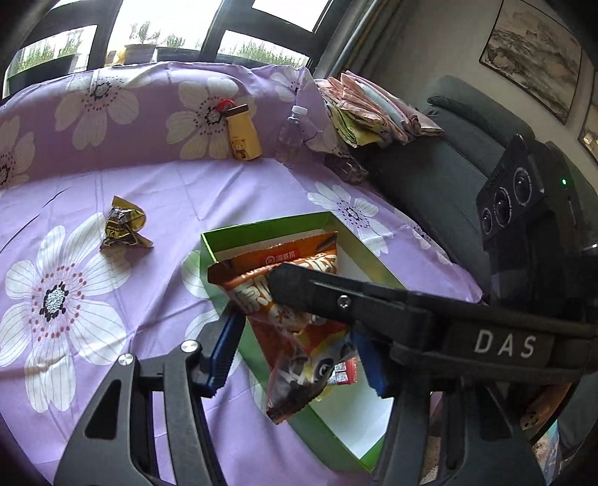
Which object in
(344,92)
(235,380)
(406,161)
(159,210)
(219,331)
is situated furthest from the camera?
(406,161)

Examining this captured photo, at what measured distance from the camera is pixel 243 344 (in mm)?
194

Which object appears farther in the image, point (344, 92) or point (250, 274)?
point (344, 92)

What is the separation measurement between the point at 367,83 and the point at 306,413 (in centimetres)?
93.6

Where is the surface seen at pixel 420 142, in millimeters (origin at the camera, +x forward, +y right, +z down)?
(730, 462, -389)

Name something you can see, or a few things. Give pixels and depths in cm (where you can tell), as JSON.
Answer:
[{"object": "purple flowered sheet", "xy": [93, 186]}, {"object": "crumpled gold-and-black wrapper", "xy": [125, 228], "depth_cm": 22.4}, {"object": "orange snack packet", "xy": [299, 336], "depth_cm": 9.7}, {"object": "clear water bottle", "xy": [296, 134]}]

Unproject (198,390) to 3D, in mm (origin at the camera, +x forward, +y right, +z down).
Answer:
(58, -33, 47)

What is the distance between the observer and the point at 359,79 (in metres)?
0.68

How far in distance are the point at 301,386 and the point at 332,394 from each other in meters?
0.15

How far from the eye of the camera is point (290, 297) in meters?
0.09

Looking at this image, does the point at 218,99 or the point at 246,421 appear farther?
the point at 218,99

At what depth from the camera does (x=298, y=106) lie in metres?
0.52

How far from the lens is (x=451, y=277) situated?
537 mm

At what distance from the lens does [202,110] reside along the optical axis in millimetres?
438

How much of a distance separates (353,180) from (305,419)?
0.65 m

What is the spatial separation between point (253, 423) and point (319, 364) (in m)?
0.14

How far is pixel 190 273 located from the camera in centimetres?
25.7

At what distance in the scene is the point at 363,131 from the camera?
0.67 meters
